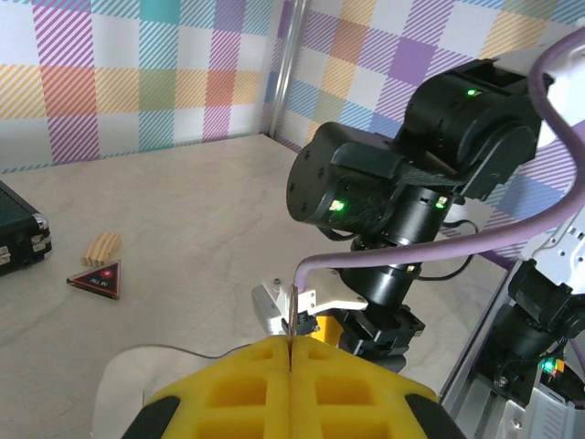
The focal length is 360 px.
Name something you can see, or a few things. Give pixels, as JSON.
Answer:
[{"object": "keys", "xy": [292, 315]}]

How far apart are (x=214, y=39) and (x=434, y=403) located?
0.894m

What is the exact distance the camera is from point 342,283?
0.294m

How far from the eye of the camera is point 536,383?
47.8 cm

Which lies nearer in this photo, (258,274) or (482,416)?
(482,416)

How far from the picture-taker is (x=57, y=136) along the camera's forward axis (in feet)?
2.174

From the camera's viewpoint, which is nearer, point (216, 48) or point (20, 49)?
point (20, 49)

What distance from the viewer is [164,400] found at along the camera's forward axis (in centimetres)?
6.3

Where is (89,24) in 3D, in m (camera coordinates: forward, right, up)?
(0.612, -0.342, 0.339)

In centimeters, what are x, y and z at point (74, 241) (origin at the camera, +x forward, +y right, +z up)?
(50.2, -30.0, -3.0)

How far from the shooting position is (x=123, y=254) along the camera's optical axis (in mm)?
504

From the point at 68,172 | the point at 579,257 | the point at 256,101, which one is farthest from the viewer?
the point at 256,101

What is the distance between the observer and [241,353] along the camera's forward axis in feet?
0.263

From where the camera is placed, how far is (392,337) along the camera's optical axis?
0.886ft

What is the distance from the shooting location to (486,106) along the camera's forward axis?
222mm

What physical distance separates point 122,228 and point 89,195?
0.108m

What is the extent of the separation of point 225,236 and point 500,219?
592 millimetres

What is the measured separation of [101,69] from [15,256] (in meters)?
0.408
